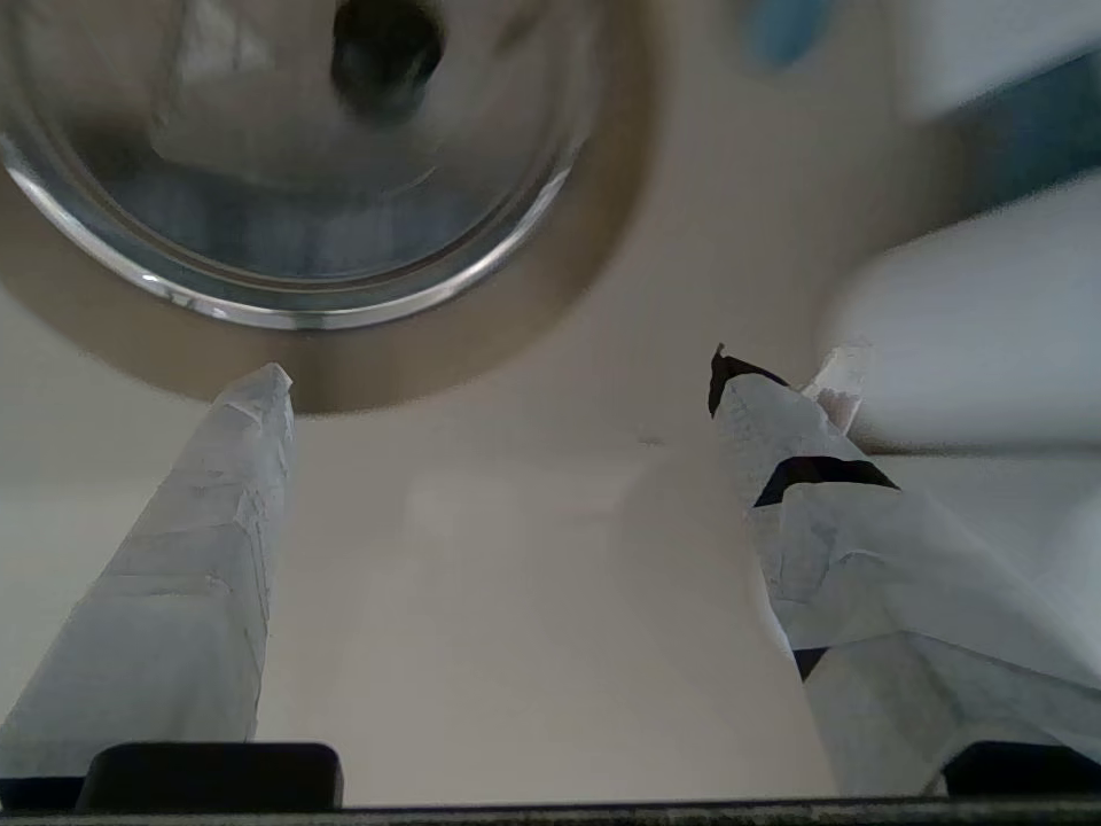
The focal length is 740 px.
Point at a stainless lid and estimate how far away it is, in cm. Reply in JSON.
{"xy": [298, 156], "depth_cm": 29.9}
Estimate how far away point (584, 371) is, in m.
0.313
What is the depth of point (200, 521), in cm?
8.8
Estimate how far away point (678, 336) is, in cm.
32.2
